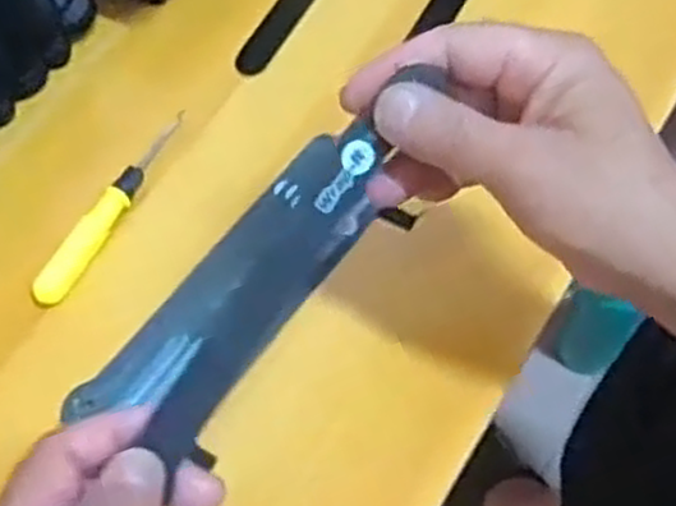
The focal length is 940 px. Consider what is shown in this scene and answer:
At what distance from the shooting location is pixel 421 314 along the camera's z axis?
51.5 centimetres

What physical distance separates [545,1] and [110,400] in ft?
1.228

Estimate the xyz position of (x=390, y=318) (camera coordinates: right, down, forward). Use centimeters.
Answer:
(2.9, 3.5, 51.6)

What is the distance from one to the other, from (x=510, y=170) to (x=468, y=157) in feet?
0.051

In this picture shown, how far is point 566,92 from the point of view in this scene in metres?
0.323

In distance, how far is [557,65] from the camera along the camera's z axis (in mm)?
326

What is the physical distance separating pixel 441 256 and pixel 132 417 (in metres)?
0.216

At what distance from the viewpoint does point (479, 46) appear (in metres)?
0.336

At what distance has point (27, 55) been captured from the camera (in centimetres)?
50.4

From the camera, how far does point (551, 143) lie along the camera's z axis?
31.9 centimetres

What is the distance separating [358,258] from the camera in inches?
20.17

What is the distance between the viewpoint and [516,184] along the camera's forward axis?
0.323 meters

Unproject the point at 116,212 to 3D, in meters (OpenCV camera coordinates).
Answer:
(-0.115, -0.021, 0.486)

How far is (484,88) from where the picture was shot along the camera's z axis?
344 millimetres

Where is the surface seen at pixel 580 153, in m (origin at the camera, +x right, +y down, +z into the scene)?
(0.083, -0.034, 0.319)

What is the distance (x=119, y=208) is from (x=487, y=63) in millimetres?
229
